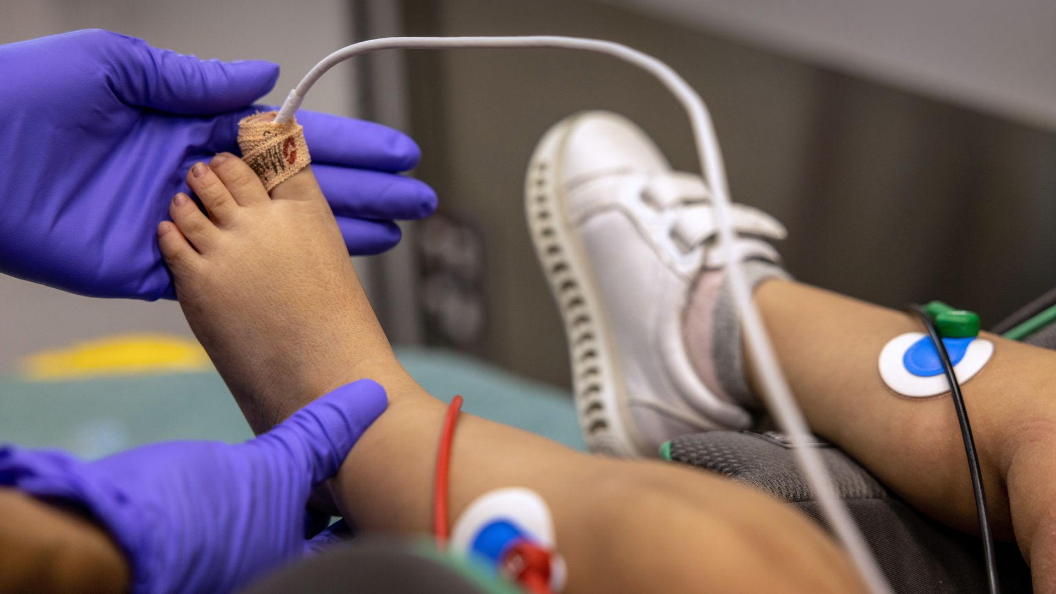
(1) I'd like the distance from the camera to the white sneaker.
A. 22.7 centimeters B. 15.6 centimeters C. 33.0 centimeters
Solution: C. 33.0 centimeters
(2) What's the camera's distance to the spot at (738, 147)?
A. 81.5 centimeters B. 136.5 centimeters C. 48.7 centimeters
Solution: C. 48.7 centimeters
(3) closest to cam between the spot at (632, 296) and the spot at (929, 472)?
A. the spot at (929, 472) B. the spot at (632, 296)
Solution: A. the spot at (929, 472)
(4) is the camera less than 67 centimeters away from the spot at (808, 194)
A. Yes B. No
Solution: A. Yes
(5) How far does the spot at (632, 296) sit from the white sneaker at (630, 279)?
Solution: 0.7 centimeters
